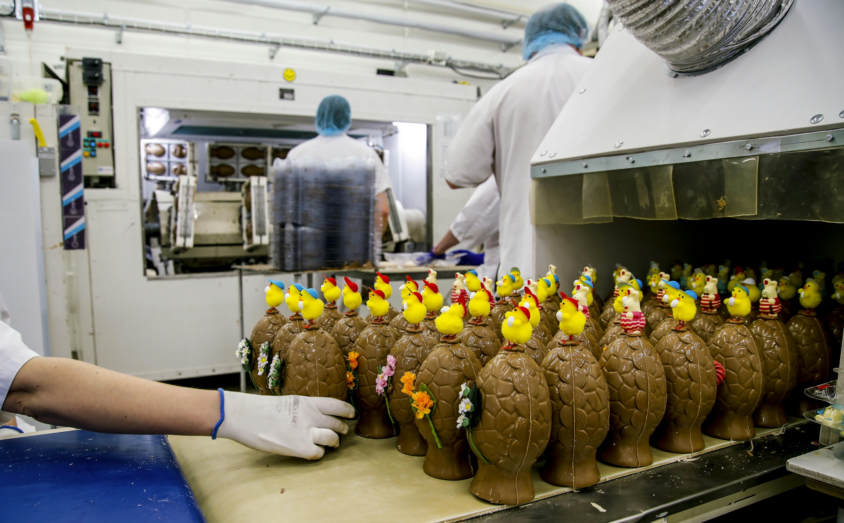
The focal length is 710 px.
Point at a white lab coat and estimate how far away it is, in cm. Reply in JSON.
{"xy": [515, 142], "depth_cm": 232.6}
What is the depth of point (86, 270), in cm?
308.5
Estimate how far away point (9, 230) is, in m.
2.329
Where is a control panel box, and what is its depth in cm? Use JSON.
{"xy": [93, 113], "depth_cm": 308.6}
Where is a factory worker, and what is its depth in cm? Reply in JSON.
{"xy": [344, 148], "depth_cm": 319.8}
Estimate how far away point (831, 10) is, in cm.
143.3
